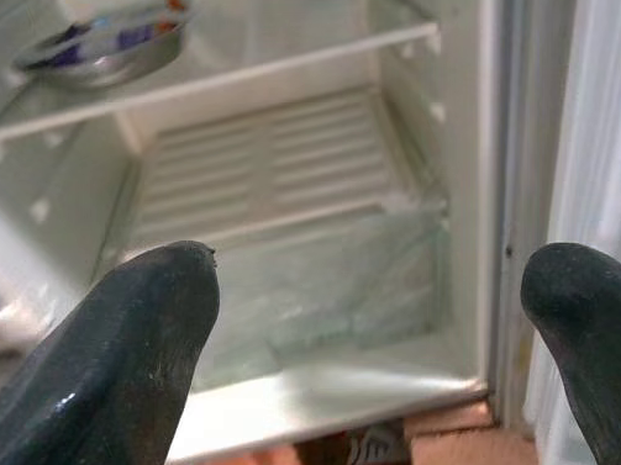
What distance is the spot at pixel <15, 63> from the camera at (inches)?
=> 18.2 in
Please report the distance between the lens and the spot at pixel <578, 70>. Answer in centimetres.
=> 21.7 cm
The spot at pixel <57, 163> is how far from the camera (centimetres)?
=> 50.6 cm
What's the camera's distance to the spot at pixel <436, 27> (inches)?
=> 15.5 in
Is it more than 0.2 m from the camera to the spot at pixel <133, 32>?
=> yep
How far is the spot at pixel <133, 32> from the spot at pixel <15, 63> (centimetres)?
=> 11.1 cm
